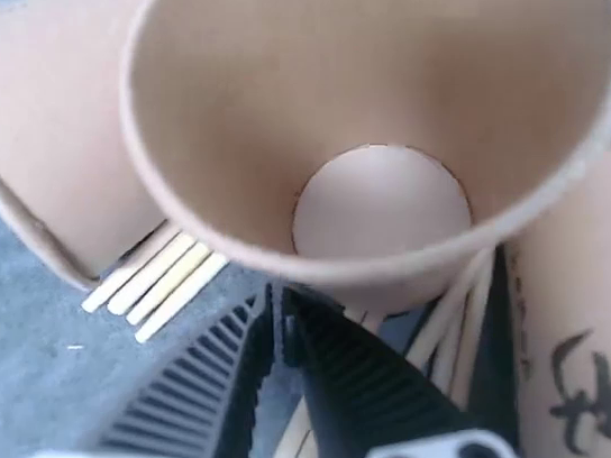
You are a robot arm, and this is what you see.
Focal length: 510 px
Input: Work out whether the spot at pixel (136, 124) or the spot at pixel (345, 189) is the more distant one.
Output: spot at pixel (345, 189)
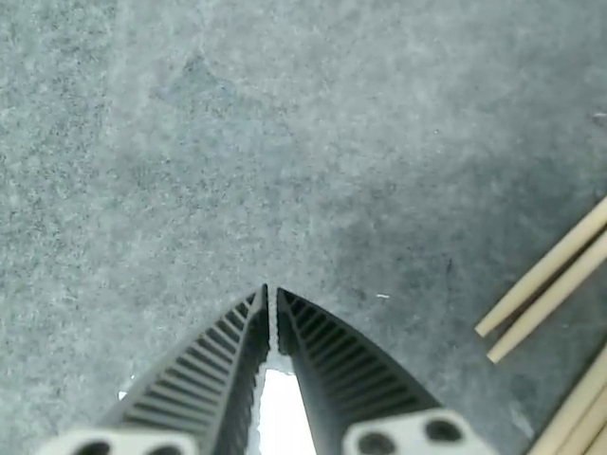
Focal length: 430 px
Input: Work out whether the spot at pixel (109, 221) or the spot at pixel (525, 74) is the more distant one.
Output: spot at pixel (109, 221)
